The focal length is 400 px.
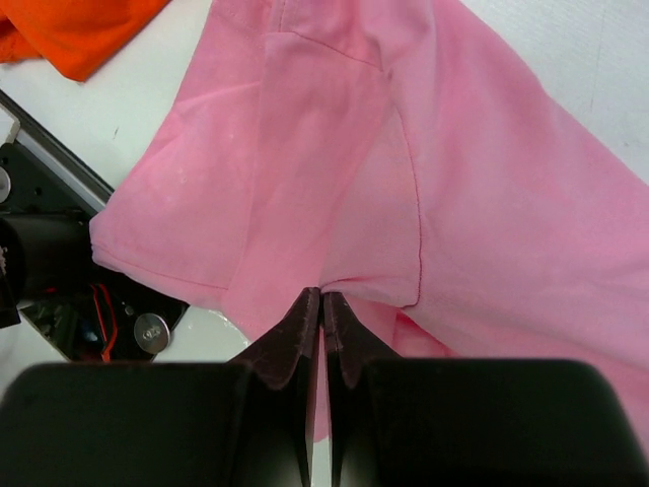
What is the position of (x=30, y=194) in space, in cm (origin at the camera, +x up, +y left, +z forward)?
(3.7, 22.6, 30.7)

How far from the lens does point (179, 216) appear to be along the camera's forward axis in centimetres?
25.4

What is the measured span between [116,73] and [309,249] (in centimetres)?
19.2

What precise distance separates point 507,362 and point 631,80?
23.3 cm

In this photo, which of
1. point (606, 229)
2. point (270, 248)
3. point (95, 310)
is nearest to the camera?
point (606, 229)

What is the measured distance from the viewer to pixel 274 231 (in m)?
0.242

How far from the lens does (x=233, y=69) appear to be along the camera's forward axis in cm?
24.4

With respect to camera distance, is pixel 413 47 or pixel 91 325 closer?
pixel 413 47

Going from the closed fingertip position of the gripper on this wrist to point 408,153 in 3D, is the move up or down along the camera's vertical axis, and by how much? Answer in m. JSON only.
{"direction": "up", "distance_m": 0.065}

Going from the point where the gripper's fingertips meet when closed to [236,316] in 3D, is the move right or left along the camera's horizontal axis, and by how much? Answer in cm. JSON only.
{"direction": "left", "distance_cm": 5.2}

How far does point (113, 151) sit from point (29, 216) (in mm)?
71

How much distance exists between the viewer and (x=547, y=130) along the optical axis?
0.199m

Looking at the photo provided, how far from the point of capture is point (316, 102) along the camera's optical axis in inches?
8.99

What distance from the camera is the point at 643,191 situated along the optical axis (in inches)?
7.58

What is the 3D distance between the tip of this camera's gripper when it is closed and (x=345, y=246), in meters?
0.031

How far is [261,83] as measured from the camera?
0.232 m

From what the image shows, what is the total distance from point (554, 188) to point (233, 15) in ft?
0.673

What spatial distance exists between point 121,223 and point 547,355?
0.851ft

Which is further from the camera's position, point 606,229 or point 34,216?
point 34,216

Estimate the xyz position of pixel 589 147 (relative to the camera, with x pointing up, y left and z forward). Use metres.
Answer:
(0.047, -0.135, 0.198)

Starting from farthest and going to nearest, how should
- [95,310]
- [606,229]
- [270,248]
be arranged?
1. [95,310]
2. [270,248]
3. [606,229]

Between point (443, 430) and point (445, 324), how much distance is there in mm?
179

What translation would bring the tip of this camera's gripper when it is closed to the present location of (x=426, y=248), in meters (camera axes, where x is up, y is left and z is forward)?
(0.018, -0.052, 0.047)

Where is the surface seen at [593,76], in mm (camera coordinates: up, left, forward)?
(84, -139, 201)

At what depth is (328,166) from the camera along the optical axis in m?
0.232

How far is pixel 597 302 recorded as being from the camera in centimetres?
19.1

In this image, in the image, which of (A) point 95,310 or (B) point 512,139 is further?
(A) point 95,310
